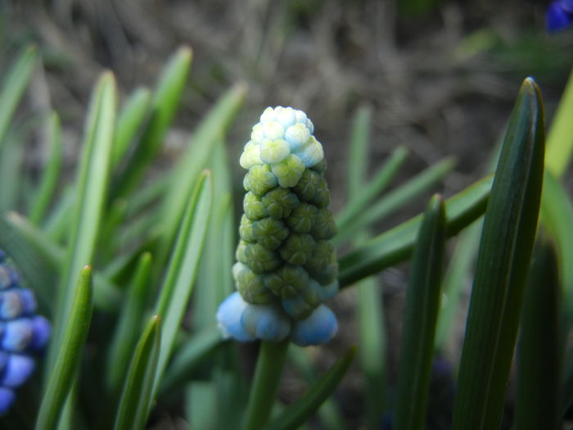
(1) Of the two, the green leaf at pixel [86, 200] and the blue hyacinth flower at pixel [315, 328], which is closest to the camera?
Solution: The blue hyacinth flower is the nearer one.
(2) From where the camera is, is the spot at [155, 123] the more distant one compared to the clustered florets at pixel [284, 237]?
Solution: yes
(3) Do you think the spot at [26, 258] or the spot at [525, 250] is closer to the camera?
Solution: The spot at [525, 250] is nearer the lens.
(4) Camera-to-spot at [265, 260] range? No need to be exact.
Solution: The spot at [265, 260] sits about 5 inches away.
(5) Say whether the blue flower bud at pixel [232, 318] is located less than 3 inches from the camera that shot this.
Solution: no
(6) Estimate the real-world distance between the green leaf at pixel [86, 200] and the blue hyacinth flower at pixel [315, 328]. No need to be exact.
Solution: Looks like 2 inches.
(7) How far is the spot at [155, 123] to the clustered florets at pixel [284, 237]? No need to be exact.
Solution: ~3 inches
